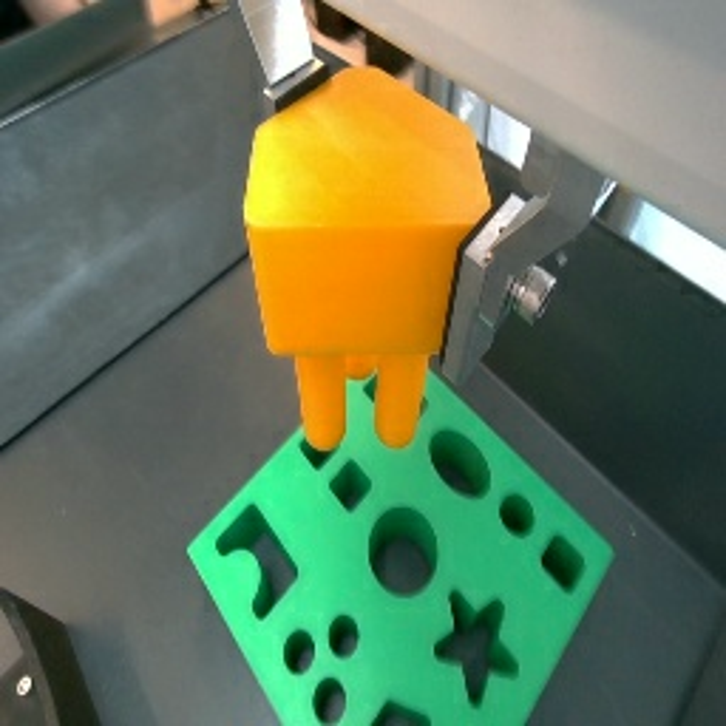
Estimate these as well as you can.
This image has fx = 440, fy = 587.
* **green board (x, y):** (523, 596)
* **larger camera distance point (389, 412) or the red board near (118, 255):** Not visible
